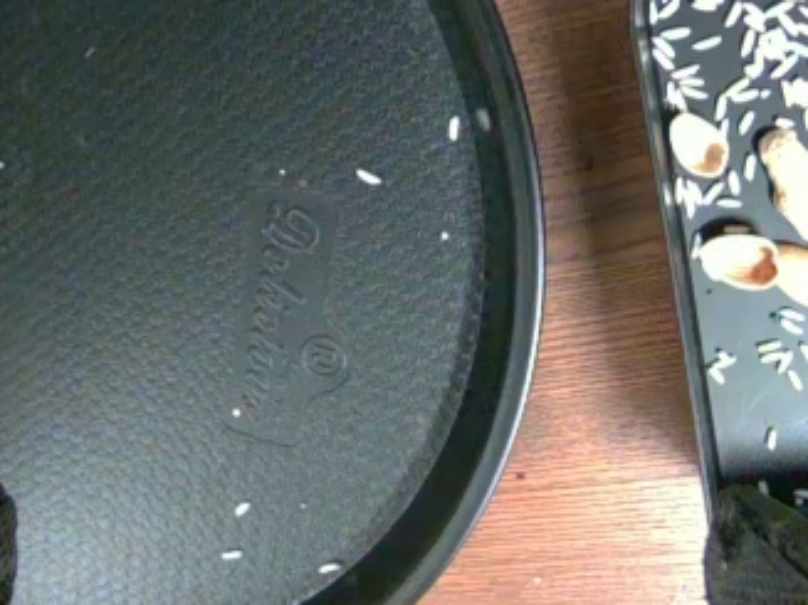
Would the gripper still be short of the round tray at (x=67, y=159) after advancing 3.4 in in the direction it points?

Yep

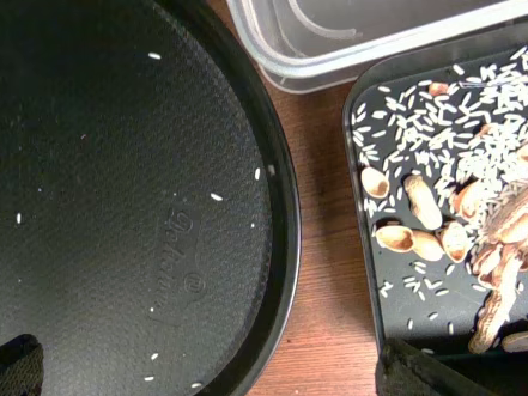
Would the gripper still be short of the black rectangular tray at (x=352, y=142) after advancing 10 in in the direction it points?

Nope

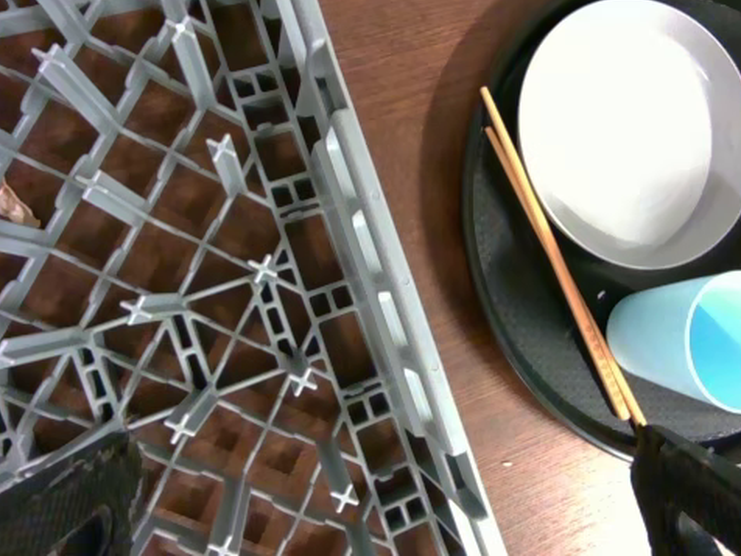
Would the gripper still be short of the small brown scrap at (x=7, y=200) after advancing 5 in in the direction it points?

Yep

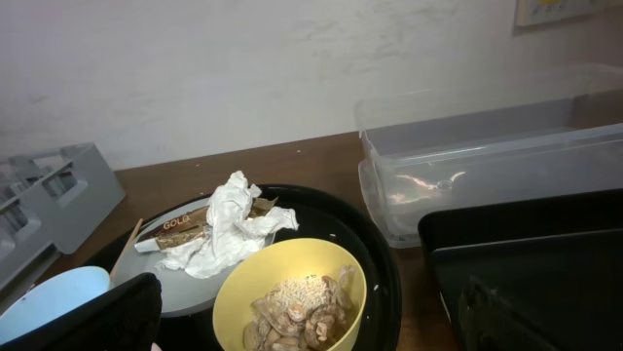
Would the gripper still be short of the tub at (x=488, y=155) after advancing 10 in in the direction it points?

Nope

